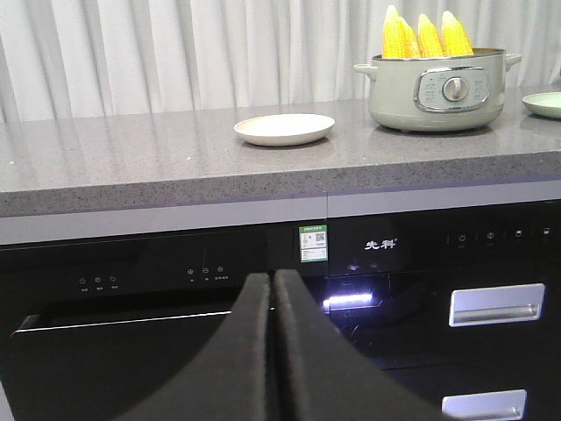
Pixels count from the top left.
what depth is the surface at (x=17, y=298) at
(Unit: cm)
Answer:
71.5 centimetres
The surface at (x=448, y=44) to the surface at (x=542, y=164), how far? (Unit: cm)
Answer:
32.5 centimetres
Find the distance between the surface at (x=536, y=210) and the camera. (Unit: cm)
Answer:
71.1 centimetres
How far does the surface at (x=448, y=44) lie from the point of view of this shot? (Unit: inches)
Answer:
34.2 inches
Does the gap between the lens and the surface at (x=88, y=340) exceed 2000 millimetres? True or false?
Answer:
False
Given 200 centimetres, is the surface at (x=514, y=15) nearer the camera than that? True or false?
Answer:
True
